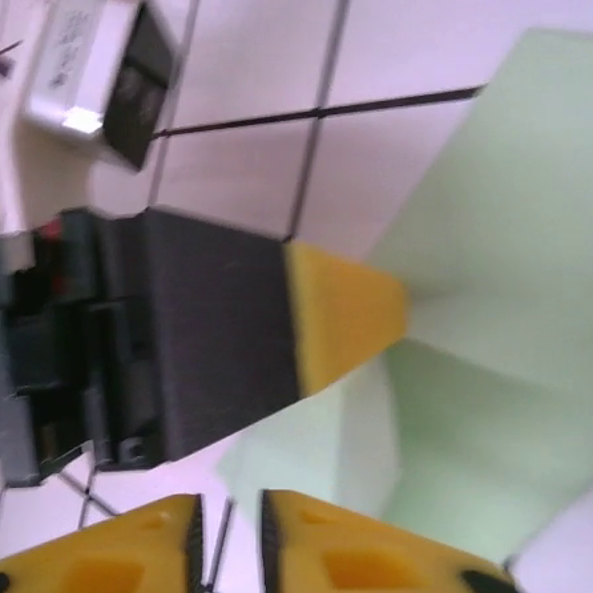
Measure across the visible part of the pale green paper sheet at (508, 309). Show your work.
Actual size ≈ 14.6 cm
Edges: (508, 59), (508, 555)
Size in the image = 555 − 59 = 496 px
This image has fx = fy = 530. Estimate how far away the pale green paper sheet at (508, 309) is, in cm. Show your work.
Distance = focal length × actual size / size in the image = 530 × 14.6 / 496 = 15.6 cm
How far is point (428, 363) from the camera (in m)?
0.165
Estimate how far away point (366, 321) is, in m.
0.127
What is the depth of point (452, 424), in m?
0.157
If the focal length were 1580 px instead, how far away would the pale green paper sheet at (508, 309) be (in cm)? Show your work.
Distance = focal length × actual size / size in the image = 1580 × 14.6 / 496 = 46.5 cm
